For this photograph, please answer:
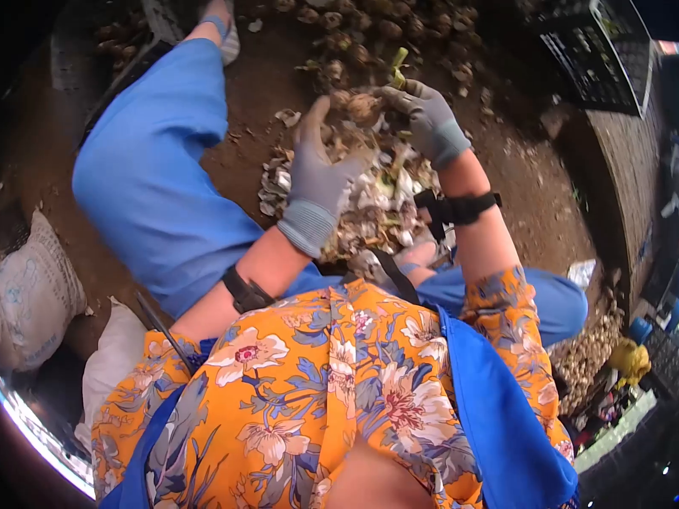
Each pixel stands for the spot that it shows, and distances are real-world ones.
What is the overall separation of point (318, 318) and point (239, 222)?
0.583 ft

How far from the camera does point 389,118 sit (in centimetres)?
32.2

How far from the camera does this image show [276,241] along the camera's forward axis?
10.25 inches

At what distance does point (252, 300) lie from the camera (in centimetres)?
26.0

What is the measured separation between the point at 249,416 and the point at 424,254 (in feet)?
1.782

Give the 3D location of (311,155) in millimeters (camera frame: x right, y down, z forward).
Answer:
(-31, -102, 256)

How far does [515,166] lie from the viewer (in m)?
0.579

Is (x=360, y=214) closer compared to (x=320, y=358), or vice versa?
(x=320, y=358)

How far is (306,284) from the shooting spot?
37.3 cm

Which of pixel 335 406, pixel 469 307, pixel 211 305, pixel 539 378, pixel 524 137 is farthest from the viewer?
pixel 524 137

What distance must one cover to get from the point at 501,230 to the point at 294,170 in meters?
0.257

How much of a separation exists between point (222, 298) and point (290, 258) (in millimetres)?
91

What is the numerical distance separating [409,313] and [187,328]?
0.791ft

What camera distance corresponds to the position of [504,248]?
0.273 m

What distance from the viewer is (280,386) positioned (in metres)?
0.159

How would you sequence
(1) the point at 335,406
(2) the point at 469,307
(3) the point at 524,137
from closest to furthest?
1. (1) the point at 335,406
2. (2) the point at 469,307
3. (3) the point at 524,137

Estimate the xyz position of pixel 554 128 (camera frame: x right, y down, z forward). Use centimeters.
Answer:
(59.3, -35.6, 48.0)

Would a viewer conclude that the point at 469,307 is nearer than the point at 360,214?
Yes

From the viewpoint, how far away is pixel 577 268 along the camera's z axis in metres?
0.810

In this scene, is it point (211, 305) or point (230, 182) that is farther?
point (230, 182)

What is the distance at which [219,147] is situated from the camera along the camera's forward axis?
0.518 metres

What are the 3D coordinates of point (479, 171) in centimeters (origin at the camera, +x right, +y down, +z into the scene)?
(16.5, -9.9, 26.8)

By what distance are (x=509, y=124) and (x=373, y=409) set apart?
0.730m
